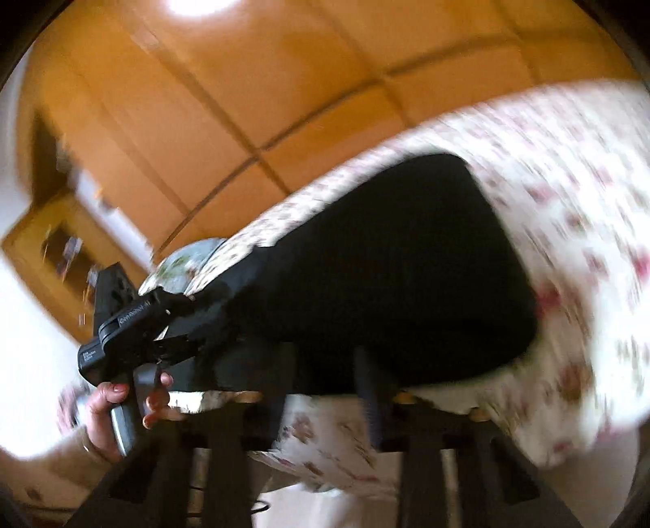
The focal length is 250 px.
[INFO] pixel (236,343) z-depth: 10.5 in.
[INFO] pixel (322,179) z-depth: 23.4 in.
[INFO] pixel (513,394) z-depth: 3.7 in.
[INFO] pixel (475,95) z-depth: 14.9 in.
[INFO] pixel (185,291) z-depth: 27.1 in.
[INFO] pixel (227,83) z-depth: 18.4 in.
